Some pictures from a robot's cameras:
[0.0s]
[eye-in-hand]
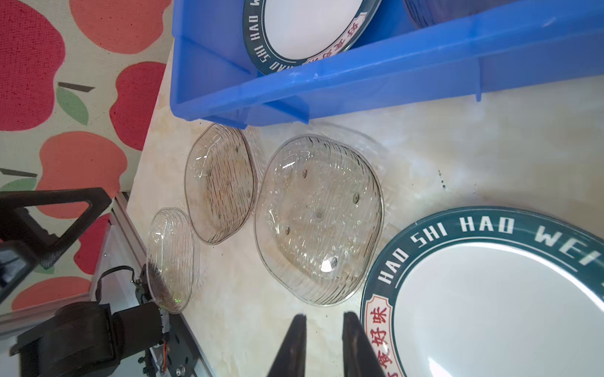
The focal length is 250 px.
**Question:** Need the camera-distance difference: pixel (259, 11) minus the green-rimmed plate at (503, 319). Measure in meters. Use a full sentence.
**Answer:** Behind the green-rimmed plate at (503, 319), at a greater camera distance, sits pixel (259, 11), by 0.137m.

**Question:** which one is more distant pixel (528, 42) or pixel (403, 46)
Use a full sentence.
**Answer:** Of pixel (528, 42) and pixel (403, 46), the one farther from the camera is pixel (403, 46).

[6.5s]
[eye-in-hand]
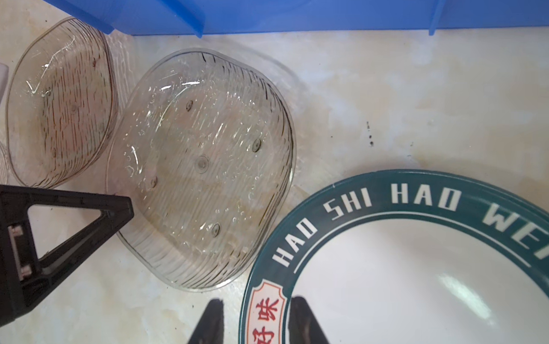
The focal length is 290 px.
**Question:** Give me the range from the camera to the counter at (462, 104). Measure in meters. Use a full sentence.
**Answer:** The counter at (462, 104) lies at roughly 0.161m from the camera.

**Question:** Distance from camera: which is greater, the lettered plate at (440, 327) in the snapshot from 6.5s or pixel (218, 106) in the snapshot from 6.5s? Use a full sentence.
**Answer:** Of the two, the lettered plate at (440, 327) in the snapshot from 6.5s and pixel (218, 106) in the snapshot from 6.5s, the farther is pixel (218, 106) in the snapshot from 6.5s.

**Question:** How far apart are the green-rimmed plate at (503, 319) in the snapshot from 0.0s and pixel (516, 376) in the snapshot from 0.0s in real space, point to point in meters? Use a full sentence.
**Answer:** Measured point to point, the green-rimmed plate at (503, 319) in the snapshot from 0.0s and pixel (516, 376) in the snapshot from 0.0s are 0.033m apart.

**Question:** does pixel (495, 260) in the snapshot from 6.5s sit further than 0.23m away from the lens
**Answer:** no

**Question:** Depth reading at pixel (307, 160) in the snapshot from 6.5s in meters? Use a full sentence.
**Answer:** The estimated depth of pixel (307, 160) in the snapshot from 6.5s from the camera is 0.186m.

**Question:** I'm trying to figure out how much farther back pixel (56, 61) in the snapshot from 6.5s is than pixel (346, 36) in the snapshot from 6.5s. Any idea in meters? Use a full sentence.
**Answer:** Measured from the camera, pixel (56, 61) in the snapshot from 6.5s sits behind pixel (346, 36) in the snapshot from 6.5s by 0.095m.

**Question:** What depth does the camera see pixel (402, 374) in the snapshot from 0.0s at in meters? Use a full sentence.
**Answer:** In camera coordinates, pixel (402, 374) in the snapshot from 0.0s has a depth of 0.189m.

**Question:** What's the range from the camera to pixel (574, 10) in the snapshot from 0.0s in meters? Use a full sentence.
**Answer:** Seen from the camera, pixel (574, 10) in the snapshot from 0.0s lies at a depth of 0.076m.

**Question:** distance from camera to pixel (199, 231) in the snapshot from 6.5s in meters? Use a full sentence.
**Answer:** Seen from the camera, pixel (199, 231) in the snapshot from 6.5s lies at a depth of 0.208m.

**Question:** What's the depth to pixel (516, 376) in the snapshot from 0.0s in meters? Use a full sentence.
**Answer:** Looking through the camera, pixel (516, 376) in the snapshot from 0.0s is about 0.151m away.

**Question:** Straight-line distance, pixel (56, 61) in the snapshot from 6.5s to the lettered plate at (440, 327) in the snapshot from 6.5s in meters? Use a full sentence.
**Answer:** Pixel (56, 61) in the snapshot from 6.5s and the lettered plate at (440, 327) in the snapshot from 6.5s are 0.379m apart.

